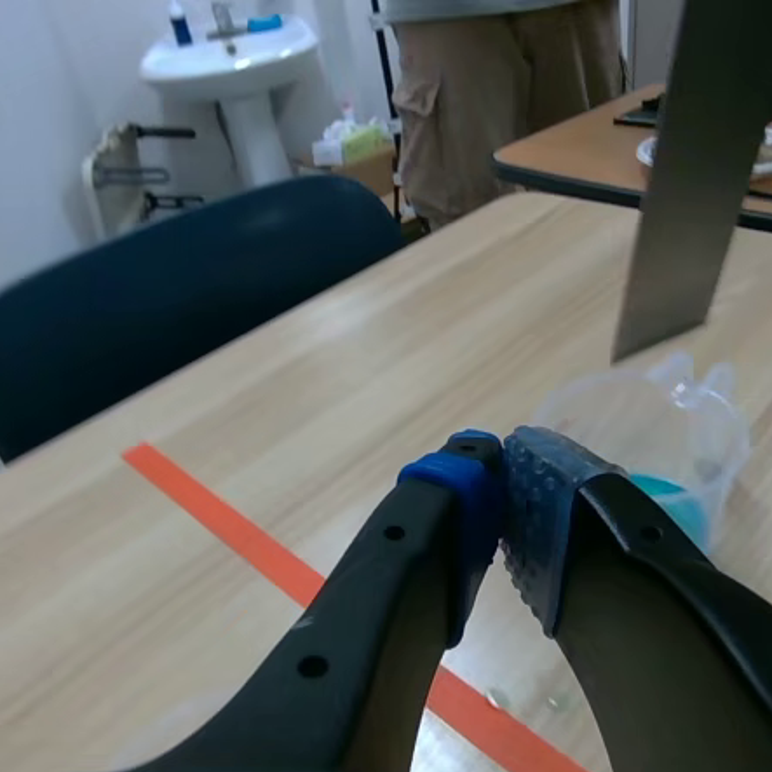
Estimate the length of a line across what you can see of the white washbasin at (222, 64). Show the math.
Real size ≈ 55.7 cm
Edges: (146, 80), (317, 46)
Size in pixels = √((317 - 146)² + (80 - 46)²) = 174 px
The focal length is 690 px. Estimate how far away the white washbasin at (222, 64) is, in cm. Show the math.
Distance = focal length · real size / size in pixels = 690 · 55.7 / 174 = 220.9 cm
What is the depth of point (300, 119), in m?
2.472
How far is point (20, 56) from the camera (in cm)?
193.2
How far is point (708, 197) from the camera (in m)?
0.198
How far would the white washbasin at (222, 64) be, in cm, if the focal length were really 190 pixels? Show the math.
Distance = focal length · real size / size in pixels = 190 · 55.7 / 174 = 60.8 cm
